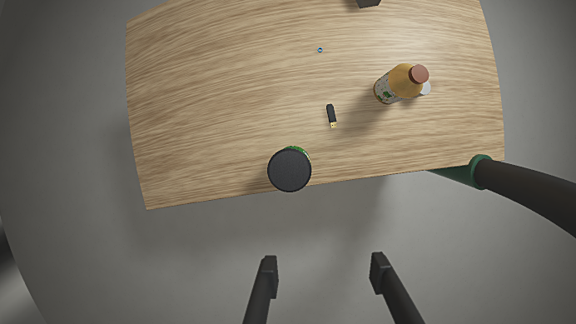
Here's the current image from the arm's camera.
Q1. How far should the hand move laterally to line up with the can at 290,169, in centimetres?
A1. left 3.5 cm

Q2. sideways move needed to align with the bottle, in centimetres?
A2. right 14.3 cm

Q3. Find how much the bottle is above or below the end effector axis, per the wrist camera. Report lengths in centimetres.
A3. up 15.8 cm

